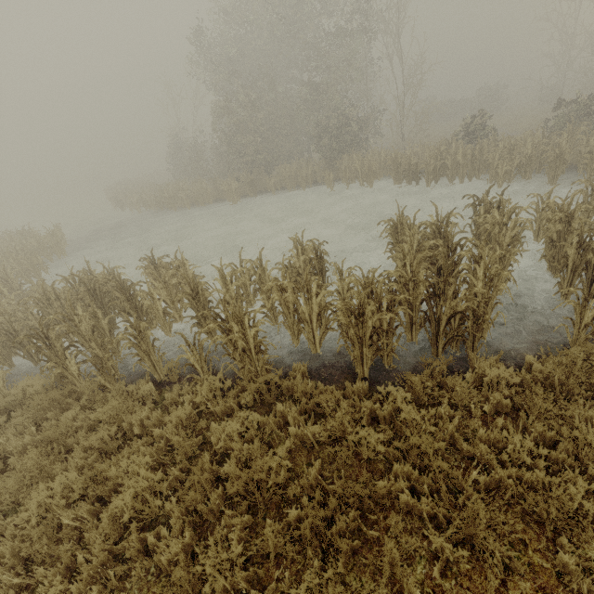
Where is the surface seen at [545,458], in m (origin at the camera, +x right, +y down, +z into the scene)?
(3.20, 2.08, 3.83)

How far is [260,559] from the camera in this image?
11.5ft

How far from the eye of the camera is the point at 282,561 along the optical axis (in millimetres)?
3445

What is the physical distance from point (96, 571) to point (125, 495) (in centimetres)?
77

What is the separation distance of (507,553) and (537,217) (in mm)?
8604

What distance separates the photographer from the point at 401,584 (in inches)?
122

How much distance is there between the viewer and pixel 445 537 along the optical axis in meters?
3.07

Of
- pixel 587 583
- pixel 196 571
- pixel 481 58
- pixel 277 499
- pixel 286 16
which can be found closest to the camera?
pixel 587 583

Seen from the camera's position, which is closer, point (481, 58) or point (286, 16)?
point (286, 16)

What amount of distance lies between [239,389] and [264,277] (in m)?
3.09

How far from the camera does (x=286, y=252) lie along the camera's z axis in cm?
1207

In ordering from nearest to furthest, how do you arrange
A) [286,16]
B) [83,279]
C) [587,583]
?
[587,583], [83,279], [286,16]

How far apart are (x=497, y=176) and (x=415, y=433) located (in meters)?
15.2

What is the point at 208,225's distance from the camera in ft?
59.9

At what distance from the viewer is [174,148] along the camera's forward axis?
98.6 feet

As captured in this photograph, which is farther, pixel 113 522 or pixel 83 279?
pixel 83 279

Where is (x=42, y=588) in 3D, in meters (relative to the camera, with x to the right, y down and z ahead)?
(-2.90, 3.33, 3.38)

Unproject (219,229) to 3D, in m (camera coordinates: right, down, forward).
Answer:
(-4.46, -3.88, 17.11)

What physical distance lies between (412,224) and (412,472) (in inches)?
236

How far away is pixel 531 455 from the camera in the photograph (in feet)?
12.8

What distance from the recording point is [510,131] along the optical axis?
24.7 m

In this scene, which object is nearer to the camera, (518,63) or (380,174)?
(380,174)

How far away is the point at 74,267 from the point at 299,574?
17975mm
